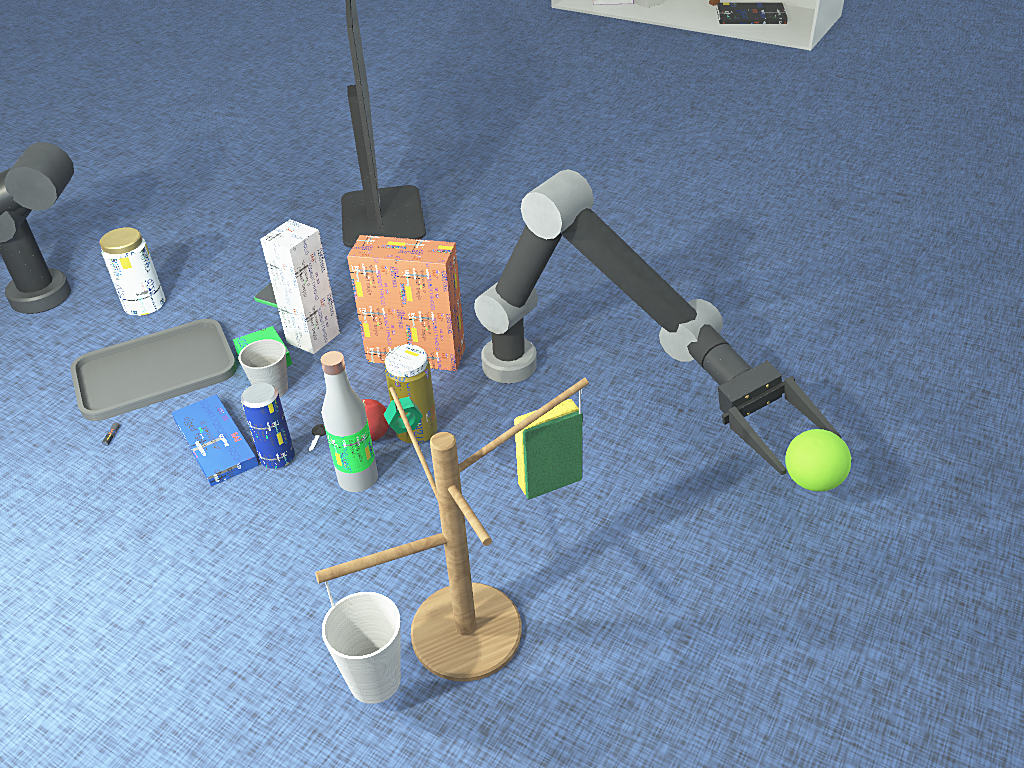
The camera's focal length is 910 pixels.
1. Is it the can seen at (268, 425) or the cup seen at (362, 636) that's closer to the camera? Answer in a sentence.
Pretty sure it's the cup.
2. Please estimate how far the can seen at (268, 425) lies from the box seen at (214, 440). Answer in a sentence.
I'd say 0.14 meters.
3. the tray seen at (151, 369) or point (574, 442) nearer to camera
Tell me briefly.
Point (574, 442), it seems.
4. Does point (594, 436) appear deeper in the image than point (801, 473)?
yes
5. closer one? point (784, 438) / point (918, 245)
Answer in a sentence.
Point (784, 438) is nearer the lens.
6. Okay, point (559, 198) versus point (655, 350): which one's closer to the camera? Answer in a sentence.
Point (559, 198) is in front.
7. What distance separates the box seen at (214, 440) from the camera? Tell me briefly.
Close to 1.40 meters.
